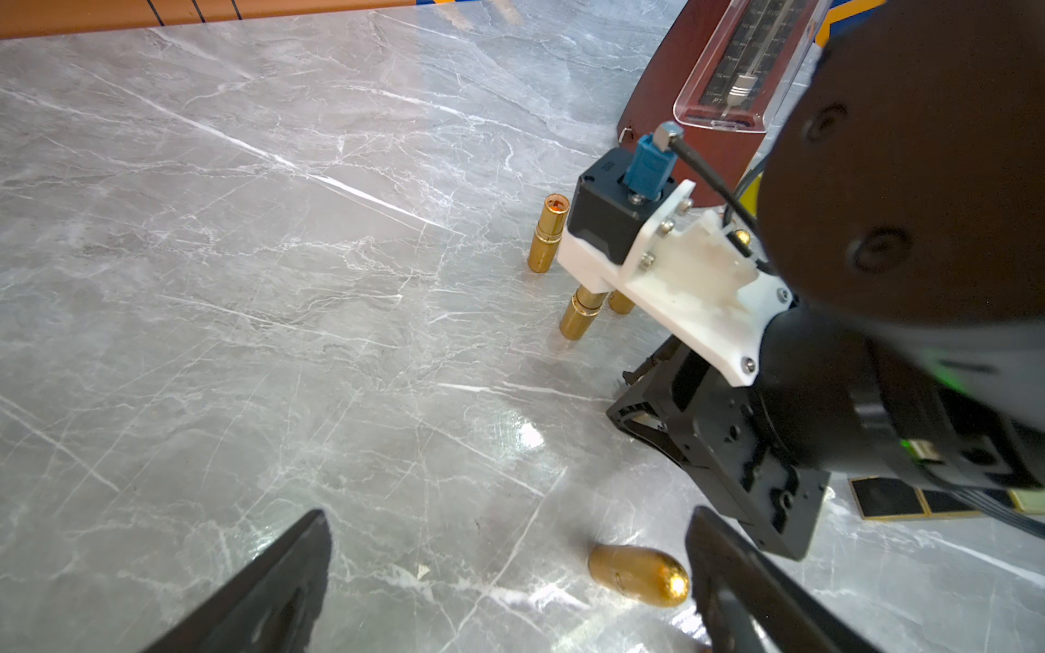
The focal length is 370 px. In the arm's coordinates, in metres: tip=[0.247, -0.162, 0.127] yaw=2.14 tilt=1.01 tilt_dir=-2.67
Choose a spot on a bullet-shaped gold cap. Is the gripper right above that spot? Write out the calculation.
Bullet-shaped gold cap: pixel (638, 573)
Going straight down, the gripper lands at: (479, 539)
Gap right in the image ≈ 0.059 m
Gap up in the image ≈ -0.013 m
Image right, in the arm's axes = (cos(yaw), sin(yaw)) = (cos(2.14), sin(2.14)) = (-0.539, 0.842)
Image up, in the arm's axes = (-sin(yaw), cos(yaw)) = (-0.842, -0.539)
Move = gap right × image right + gap up × image up = 0.059 × (-0.539, 0.842) + (-0.013) × (-0.842, -0.539) = (-0.021, 0.057) m
New position = tip + move = (0.247, -0.162) + (-0.021, 0.057) = (0.226, -0.105) m
Distance to move = √((-0.021)² + 0.057²) = 0.061 m
Lined up (within 0.02 m)? 0.061 ≥ 0.02, so no
